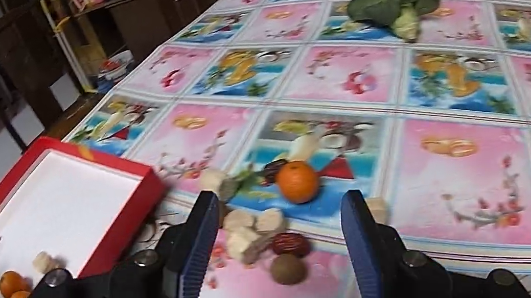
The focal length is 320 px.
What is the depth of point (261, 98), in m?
0.378
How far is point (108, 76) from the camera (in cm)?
170.7
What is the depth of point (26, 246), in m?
0.242
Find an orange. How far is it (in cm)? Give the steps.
Position in the image: (297, 179)
Opposite edges: (282, 166), (313, 197)
Apparent span = √((313 - 282)² + (197 - 166)²) = 44 px
True span ≈ 3.4 cm
Depth = focal length × true span / apparent span = 320 × 3.4 / 44 = 24.7 cm
